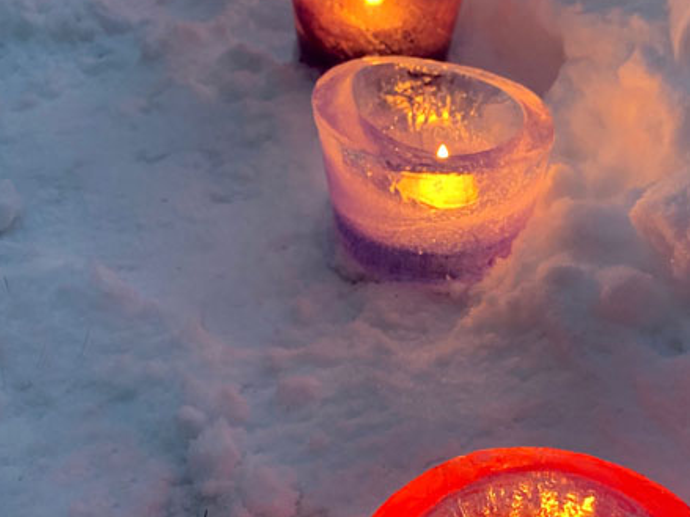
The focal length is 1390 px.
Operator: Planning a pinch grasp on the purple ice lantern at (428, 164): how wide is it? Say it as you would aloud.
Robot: thirteen centimetres
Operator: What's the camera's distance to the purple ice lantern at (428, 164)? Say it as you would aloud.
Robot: seventy-five centimetres
